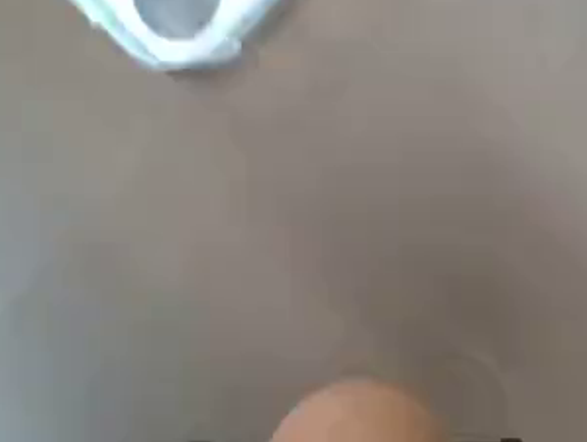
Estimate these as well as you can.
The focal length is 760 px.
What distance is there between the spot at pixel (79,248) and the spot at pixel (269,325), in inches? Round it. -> 4
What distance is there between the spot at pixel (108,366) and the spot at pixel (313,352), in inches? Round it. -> 4
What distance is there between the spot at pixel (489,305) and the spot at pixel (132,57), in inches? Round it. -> 7
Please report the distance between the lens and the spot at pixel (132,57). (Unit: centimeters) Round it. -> 34
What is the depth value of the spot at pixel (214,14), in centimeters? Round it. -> 31
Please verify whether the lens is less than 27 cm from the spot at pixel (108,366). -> no
